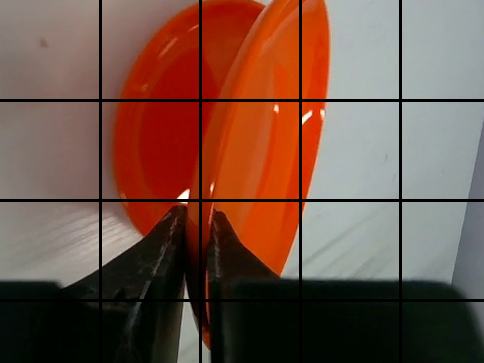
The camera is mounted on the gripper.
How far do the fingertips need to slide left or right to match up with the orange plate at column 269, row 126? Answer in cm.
right by 3.6cm
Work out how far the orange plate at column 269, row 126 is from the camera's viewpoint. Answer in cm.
22.0cm
